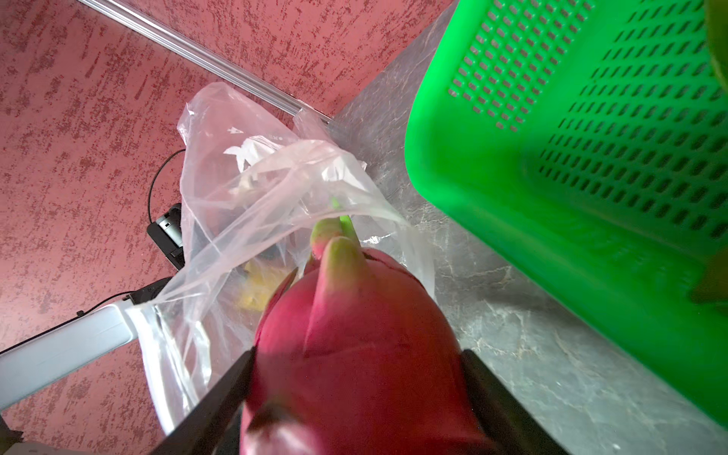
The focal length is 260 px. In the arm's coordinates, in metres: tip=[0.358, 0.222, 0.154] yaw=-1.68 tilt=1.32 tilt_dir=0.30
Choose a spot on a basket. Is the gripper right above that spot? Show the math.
Basket: at (567, 130)
Where the gripper would land: (554, 391)
Error right in the picture ~ 0.076 m
Error up in the picture ~ 0.147 m
Picture right, in the arm's axes = (cos(yaw), sin(yaw)) = (cos(-1.68), sin(-1.68)) = (-0.109, -0.994)
Picture up, in the arm's axes = (-sin(yaw), cos(yaw)) = (0.994, -0.109)
Move = error right * picture right + error up * picture up = 0.076 * (-0.109, -0.994) + 0.147 * (0.994, -0.109) = (0.138, -0.092) m
Target = tip + move = (0.358, 0.222) + (0.138, -0.092) = (0.496, 0.130) m
Length of the move = sqrt(0.138**2 + (-0.092)**2) = 0.166 m
Lined up (within 0.02 m)? 0.166 >= 0.02, so no
